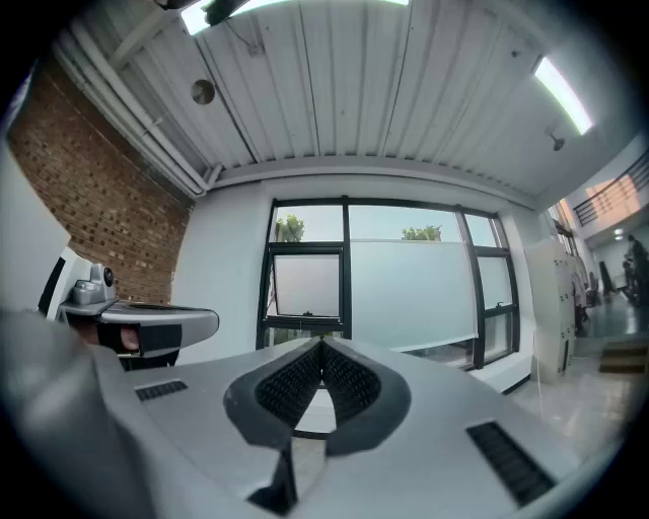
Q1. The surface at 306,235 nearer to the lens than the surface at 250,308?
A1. No

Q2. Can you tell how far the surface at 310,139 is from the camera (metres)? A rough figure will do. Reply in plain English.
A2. The depth is 1.4 m.

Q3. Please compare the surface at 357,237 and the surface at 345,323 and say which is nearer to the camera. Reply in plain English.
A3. The surface at 345,323 sits closer.

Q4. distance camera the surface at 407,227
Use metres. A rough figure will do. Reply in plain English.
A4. The surface at 407,227 sits about 1.8 m away.

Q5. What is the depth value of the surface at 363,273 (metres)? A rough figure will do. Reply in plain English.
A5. Somewhere near 1.6 m.

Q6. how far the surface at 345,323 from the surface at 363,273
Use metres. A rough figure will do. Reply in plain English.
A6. About 0.6 m, straight-line.

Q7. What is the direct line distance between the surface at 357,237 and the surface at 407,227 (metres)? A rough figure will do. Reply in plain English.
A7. 0.7 m

